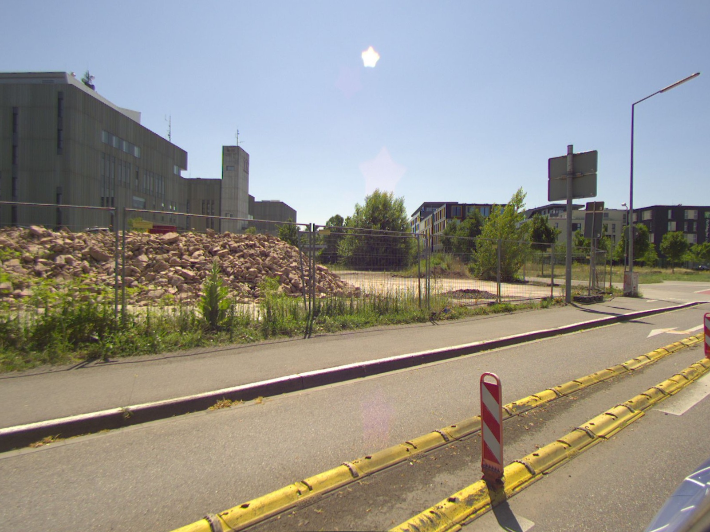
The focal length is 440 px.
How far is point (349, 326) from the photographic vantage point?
8639mm

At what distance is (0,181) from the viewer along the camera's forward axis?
59481mm

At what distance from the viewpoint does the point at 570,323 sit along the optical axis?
10418mm

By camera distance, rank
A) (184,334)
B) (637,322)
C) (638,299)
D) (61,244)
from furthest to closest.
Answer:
(638,299) > (61,244) > (637,322) > (184,334)

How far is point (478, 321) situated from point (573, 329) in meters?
2.14

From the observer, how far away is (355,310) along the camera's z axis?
948 centimetres

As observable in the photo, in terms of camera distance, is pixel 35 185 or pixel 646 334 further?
pixel 35 185

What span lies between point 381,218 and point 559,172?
33.1 metres

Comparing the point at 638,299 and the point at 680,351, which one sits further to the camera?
the point at 638,299

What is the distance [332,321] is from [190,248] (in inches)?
340

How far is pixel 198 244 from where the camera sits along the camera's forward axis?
51.3 feet

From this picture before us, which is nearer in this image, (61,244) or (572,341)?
(572,341)

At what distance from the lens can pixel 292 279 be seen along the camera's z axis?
50.1 feet

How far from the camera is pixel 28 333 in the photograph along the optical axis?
576cm

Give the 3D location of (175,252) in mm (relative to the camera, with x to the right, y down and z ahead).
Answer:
(-6023, -420, 14664)

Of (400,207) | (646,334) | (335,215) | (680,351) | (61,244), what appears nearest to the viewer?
(680,351)

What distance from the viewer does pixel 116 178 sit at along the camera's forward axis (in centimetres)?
7048

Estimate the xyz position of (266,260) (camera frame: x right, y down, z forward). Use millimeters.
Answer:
(-3149, -202, 15693)

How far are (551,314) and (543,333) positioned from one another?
2993mm

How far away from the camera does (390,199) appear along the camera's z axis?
48.4 m

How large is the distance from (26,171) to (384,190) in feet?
162

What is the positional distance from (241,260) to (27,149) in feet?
206

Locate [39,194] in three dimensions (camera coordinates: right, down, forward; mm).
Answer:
(-43387, -9383, 59490)
